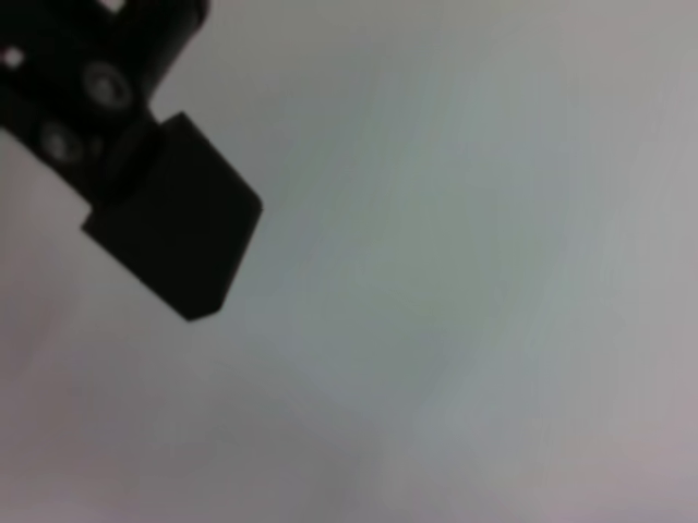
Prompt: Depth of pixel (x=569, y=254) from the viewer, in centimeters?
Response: Its depth is about 17 centimetres.

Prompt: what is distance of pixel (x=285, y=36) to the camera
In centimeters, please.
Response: Depth: 17 centimetres.

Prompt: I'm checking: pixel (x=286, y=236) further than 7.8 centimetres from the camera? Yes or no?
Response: yes

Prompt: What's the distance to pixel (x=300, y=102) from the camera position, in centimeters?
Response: I'd say 18 centimetres.

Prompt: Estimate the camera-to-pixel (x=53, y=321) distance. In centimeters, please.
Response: Somewhere near 19 centimetres.

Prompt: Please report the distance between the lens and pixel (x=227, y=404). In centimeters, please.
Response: 19 centimetres, roughly.

